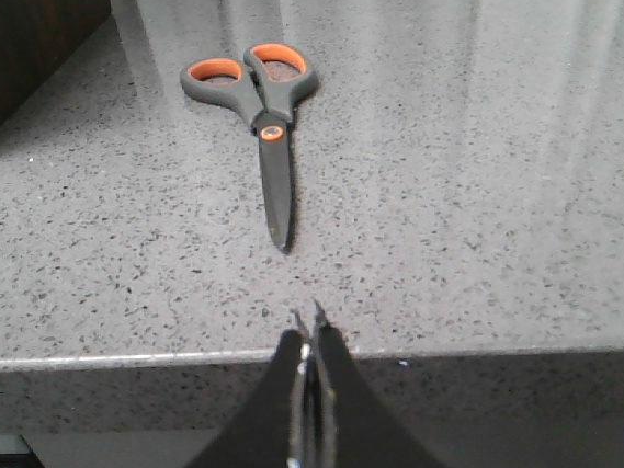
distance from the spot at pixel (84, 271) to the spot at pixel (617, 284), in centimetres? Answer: 18.9 centimetres.
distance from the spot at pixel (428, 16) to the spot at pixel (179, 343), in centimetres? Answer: 33.6 centimetres.
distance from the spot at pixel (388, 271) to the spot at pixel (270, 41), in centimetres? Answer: 25.8 centimetres.
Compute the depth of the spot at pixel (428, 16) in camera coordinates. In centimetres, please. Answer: 40.9 centimetres.
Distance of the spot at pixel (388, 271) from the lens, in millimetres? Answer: 193 millimetres.
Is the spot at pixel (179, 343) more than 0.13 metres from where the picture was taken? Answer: Yes.
